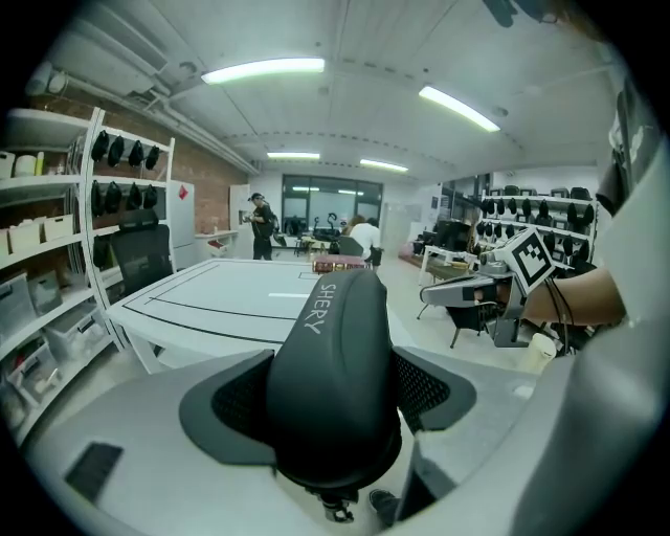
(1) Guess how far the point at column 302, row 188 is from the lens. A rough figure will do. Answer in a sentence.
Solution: That's 476 cm.
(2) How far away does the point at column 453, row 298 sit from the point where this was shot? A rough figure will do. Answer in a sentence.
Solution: The point at column 453, row 298 sits about 19 cm away.
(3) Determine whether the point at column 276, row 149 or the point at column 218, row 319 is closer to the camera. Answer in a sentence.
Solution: I'd say the point at column 218, row 319.
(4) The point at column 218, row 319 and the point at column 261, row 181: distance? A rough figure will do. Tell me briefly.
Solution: About 549 cm.
